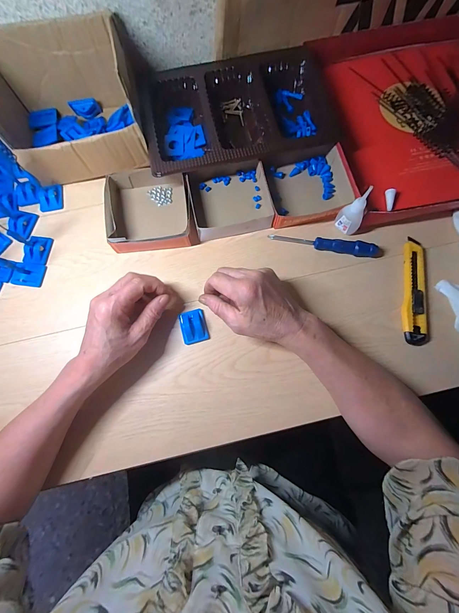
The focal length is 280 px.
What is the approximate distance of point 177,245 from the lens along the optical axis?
0.408 metres

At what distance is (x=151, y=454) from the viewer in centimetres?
35.4

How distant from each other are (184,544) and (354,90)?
2.316ft

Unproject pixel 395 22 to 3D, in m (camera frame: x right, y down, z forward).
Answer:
(0.286, -0.488, 0.478)

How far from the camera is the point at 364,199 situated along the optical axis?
1.174ft

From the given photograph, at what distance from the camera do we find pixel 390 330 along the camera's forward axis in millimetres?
387

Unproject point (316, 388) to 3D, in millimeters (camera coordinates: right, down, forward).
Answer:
(115, 108, 365)

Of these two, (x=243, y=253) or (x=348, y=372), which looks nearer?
(x=348, y=372)

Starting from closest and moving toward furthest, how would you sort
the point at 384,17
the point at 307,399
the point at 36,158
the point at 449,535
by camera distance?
the point at 449,535 → the point at 307,399 → the point at 36,158 → the point at 384,17

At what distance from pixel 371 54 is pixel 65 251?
0.635 metres

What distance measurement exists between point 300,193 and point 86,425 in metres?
0.463

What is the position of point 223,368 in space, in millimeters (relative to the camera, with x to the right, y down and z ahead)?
(-9, 85, 380)

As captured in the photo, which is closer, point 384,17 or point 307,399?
point 307,399

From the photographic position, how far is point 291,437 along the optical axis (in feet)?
1.642

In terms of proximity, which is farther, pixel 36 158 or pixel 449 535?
pixel 36 158

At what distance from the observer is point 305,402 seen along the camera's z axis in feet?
1.186

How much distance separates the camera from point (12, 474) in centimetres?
29.1

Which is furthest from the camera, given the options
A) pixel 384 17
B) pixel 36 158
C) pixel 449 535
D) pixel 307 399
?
pixel 384 17

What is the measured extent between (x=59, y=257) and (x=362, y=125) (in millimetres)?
539

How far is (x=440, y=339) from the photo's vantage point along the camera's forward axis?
0.379m

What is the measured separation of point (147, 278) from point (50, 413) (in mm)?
187

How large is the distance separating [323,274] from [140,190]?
1.036 ft

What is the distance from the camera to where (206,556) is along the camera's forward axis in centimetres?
26.9
